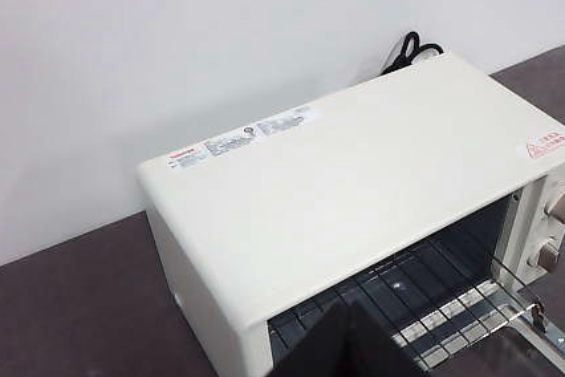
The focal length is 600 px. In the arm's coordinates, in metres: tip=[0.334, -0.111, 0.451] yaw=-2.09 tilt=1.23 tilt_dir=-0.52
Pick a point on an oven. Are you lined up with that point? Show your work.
Oven: at (362, 175)
Where the gripper would land if lowered vertically: below the picture
Error right in the picture ≈ 0.010 m
Error up in the picture ≈ 0.334 m
Picture right, in the arm's axes = (cos(yaw), sin(yaw)) = (cos(-2.09), sin(-2.09)) = (-0.496, -0.868)
Picture up, in the arm's axes = (-sin(yaw), cos(yaw)) = (0.868, -0.496)
Move = error right × picture right + error up × picture up = 0.010 × (-0.496, -0.868) + 0.334 × (0.868, -0.496) = (0.285, -0.174) m
New position = tip + move = (0.334, -0.111) + (0.285, -0.174) = (0.619, -0.285) m
Length of the move = √(0.285² + (-0.174)²) = 0.334 m
Lined up (within 0.02 m)? 0.334 ≥ 0.02, so no
